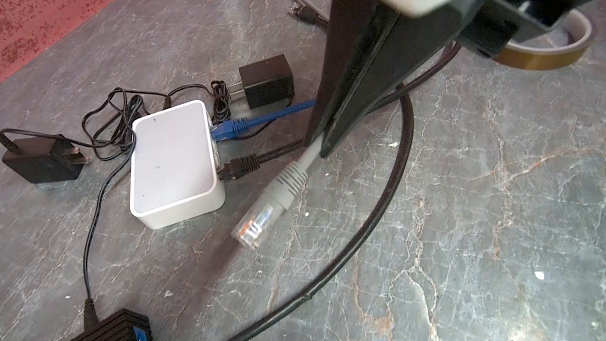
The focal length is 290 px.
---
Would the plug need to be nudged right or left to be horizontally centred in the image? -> Right
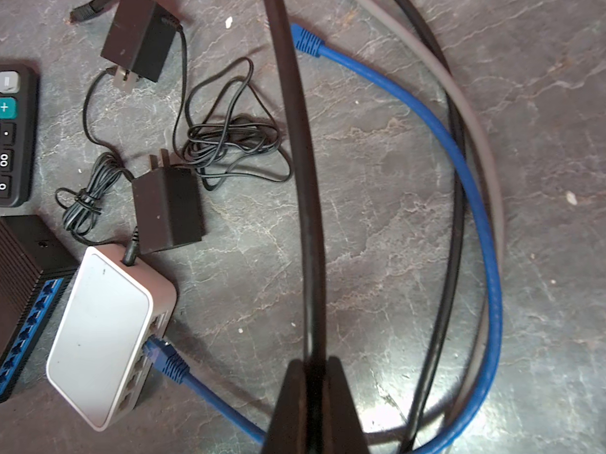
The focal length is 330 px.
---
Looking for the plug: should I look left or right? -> Left
